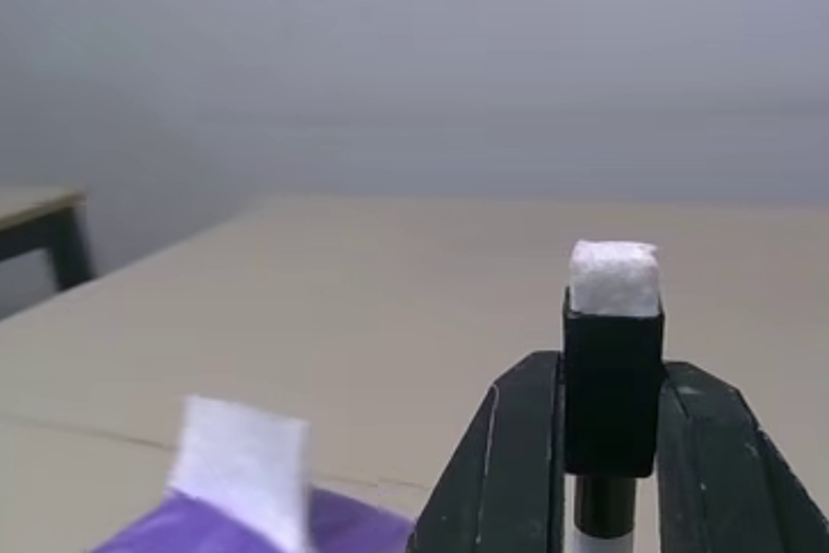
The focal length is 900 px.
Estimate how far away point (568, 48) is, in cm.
131.9
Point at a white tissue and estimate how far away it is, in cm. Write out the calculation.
Pixel: (242, 460)
Edge pixels: (241, 523), (266, 412)
Size in the image = sqrt((266 - 241)**2 + (523 - 412)**2) = 114 px
Physical size ~ 4.6 cm
Depth = focal length * physical size / size in the image = 900 * 4.6 / 114 = 36.3 cm
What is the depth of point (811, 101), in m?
1.207
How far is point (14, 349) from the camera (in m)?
0.789
